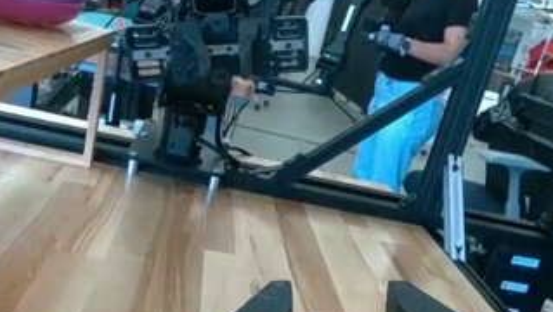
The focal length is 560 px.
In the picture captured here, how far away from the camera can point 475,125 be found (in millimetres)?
816

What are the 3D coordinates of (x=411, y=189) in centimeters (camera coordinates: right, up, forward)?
(20.7, -5.3, 85.2)

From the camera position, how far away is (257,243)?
614 millimetres

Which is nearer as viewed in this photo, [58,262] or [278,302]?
[278,302]

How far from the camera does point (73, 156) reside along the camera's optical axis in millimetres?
729

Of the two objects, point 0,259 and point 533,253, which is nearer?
point 0,259

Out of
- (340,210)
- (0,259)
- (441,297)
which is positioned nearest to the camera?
(0,259)

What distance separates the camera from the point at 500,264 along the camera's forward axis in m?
0.83

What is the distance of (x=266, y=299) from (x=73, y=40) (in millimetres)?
497

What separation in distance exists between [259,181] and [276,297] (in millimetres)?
686

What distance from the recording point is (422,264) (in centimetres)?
66.3

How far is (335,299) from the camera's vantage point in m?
0.53

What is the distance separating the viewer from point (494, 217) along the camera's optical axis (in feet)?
2.89

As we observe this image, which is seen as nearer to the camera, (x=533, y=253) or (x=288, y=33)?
(x=288, y=33)

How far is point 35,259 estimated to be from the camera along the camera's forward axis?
473 millimetres

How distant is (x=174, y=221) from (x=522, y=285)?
0.56m

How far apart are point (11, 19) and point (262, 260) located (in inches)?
12.64

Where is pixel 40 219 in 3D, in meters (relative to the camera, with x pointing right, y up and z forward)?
(-0.229, -0.062, 0.548)

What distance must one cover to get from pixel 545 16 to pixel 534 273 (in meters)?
3.24

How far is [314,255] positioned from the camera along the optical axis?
2.027 ft

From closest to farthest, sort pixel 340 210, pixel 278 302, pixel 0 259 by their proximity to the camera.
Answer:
pixel 278 302, pixel 0 259, pixel 340 210

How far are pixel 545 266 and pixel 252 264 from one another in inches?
20.68

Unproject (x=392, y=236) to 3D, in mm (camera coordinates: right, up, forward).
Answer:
(155, -108, 737)
